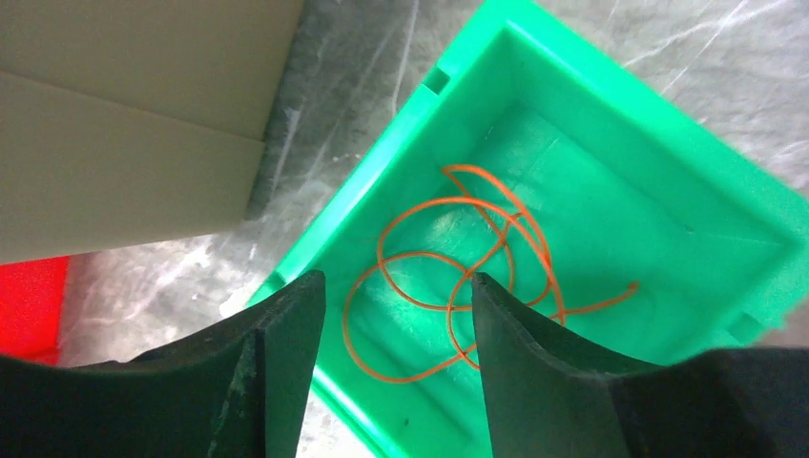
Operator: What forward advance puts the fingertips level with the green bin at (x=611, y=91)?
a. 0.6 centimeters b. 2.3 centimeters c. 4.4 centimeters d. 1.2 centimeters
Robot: b. 2.3 centimeters
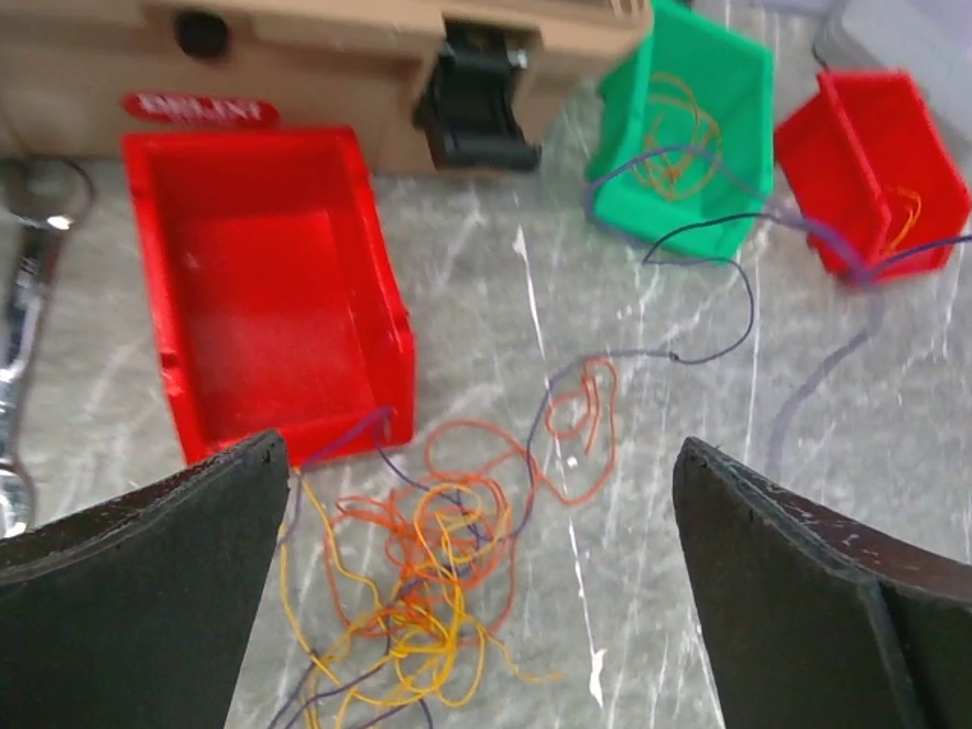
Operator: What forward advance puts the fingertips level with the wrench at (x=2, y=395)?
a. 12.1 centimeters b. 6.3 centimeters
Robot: a. 12.1 centimeters
